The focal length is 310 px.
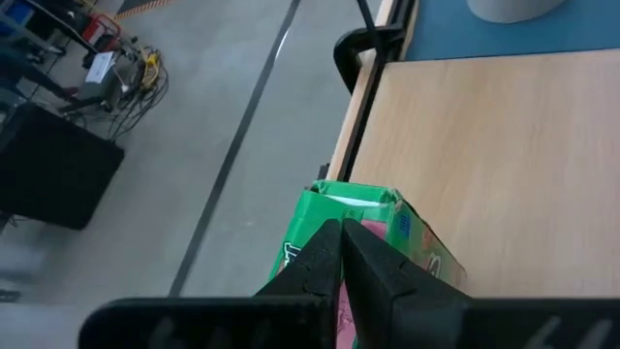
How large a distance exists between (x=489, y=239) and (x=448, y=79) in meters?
0.131

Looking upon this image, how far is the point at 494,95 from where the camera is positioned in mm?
227

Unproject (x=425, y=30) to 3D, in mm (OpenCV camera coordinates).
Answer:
(121, -157, 333)

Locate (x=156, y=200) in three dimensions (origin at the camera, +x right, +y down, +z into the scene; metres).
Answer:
(-0.867, 0.126, 1.736)

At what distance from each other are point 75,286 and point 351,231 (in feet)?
7.320

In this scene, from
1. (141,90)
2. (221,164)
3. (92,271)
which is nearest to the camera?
(221,164)

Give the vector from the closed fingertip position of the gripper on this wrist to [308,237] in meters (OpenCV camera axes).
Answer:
(-0.012, 0.003, 0.006)

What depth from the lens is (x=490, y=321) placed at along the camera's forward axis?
3.5cm

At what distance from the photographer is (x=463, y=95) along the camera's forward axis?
23.8 centimetres

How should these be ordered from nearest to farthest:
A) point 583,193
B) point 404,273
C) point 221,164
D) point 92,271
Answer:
point 404,273 < point 583,193 < point 221,164 < point 92,271

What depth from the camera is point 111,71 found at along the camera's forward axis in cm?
240.8

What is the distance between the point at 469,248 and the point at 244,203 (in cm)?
131.3

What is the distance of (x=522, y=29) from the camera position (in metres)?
0.284

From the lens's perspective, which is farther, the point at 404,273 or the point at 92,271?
the point at 92,271

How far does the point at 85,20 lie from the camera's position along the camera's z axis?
8.538 feet

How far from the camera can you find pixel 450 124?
0.765 ft

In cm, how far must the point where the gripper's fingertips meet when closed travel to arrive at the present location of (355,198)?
1.5

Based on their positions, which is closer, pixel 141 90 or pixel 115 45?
pixel 141 90

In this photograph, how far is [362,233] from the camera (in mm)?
92

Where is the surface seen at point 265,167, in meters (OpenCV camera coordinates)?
(-0.218, -0.048, 1.471)

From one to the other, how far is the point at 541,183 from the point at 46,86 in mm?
3501

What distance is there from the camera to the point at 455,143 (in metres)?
0.225

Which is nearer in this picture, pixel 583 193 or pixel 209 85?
pixel 583 193

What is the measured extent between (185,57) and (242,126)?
3.245 feet

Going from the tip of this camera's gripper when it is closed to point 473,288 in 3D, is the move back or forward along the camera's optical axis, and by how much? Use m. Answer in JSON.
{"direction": "forward", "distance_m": 0.075}

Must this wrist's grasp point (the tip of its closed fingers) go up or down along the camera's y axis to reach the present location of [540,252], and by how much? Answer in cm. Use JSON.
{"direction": "down", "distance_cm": 2.4}

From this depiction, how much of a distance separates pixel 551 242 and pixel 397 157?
0.109 m
